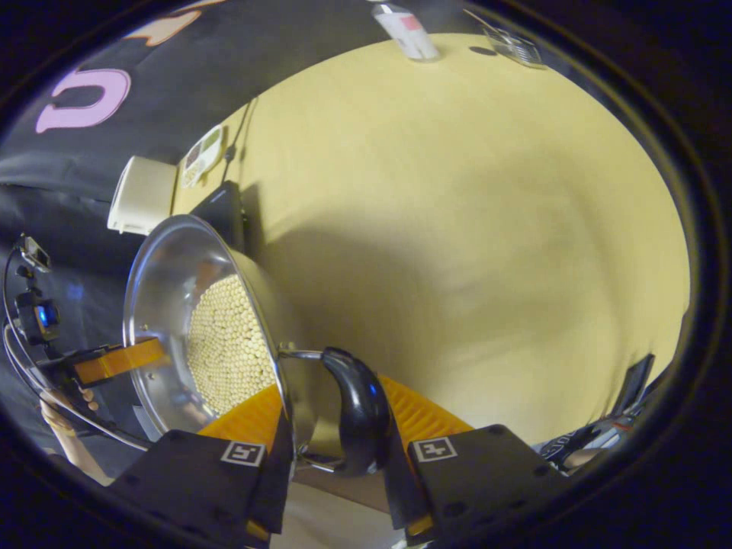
The distance from the camera to the point at (449, 354) is 22.0 cm.
For the pot at (165, 278) versus the point at (140, 220), the deeper object is the point at (140, 220).
The segment joining the point at (140, 220) and the pot at (165, 278) has a length of 39.2 cm.
